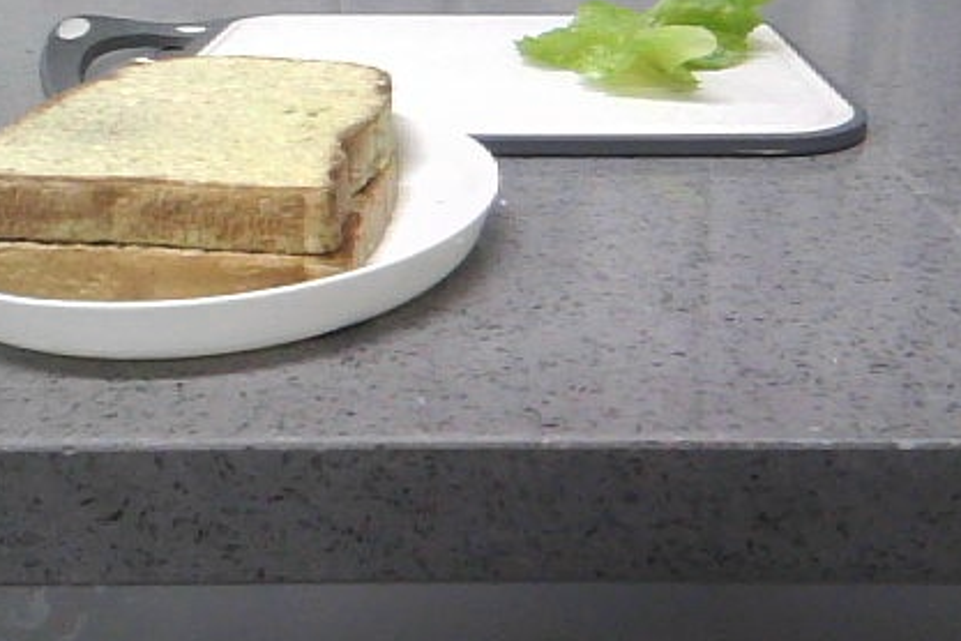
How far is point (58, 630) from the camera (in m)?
0.302
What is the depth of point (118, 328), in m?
0.275
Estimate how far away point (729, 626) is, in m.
0.304
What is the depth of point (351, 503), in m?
0.264
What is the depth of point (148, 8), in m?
0.856
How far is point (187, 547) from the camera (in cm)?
26.8
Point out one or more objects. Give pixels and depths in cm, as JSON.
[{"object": "green lettuce leaf", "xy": [697, 26], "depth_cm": 55.1}, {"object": "white round plate", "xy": [445, 190], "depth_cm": 39.8}]
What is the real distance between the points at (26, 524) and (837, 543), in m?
0.191
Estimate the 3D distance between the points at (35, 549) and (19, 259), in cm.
8.1
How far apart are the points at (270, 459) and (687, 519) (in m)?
0.098
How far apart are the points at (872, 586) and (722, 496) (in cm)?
6.7
